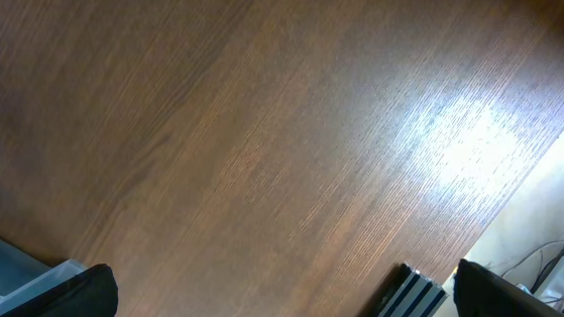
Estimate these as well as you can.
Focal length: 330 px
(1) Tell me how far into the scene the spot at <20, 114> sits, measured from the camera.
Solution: 34.9 centimeters
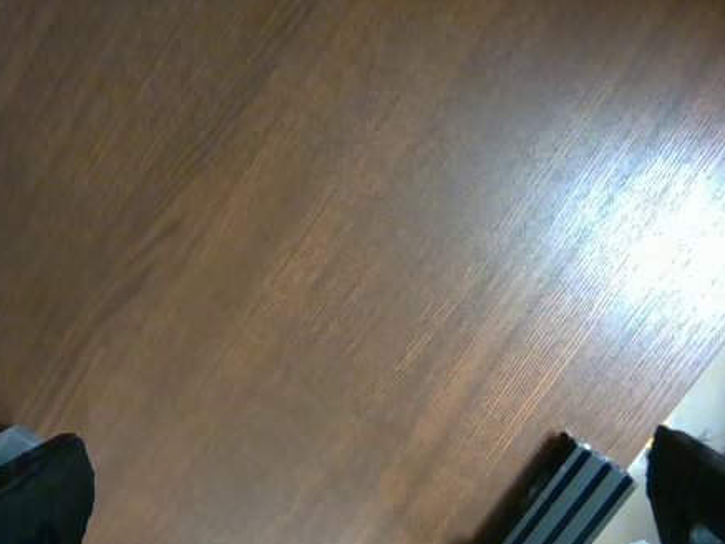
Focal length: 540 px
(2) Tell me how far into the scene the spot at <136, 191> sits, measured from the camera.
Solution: 35.8 centimeters
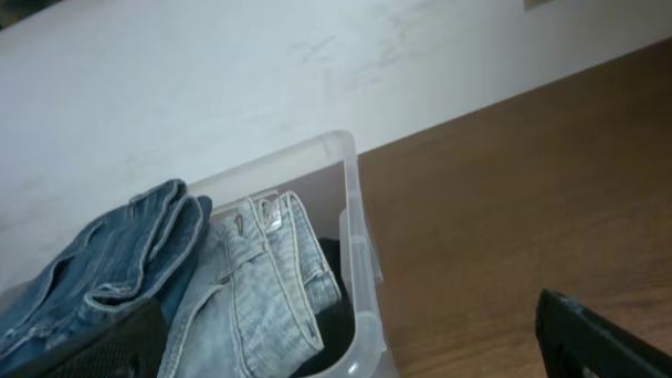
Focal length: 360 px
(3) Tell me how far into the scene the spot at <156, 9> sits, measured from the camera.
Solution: 51.3 centimeters
